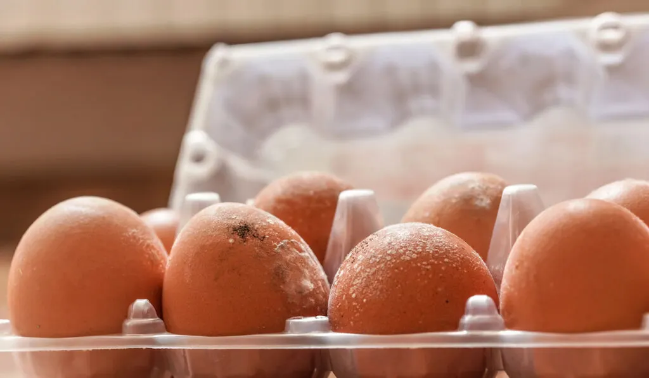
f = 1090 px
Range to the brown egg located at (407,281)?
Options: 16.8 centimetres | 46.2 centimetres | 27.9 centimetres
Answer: 27.9 centimetres
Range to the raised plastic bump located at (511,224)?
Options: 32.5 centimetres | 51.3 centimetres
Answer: 32.5 centimetres
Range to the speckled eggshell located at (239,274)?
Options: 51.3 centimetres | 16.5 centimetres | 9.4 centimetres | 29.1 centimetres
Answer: 29.1 centimetres
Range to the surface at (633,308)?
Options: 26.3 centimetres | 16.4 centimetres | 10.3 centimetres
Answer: 26.3 centimetres
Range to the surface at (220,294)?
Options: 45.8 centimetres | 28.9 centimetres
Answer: 28.9 centimetres
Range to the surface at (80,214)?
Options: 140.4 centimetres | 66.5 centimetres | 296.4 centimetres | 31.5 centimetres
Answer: 31.5 centimetres
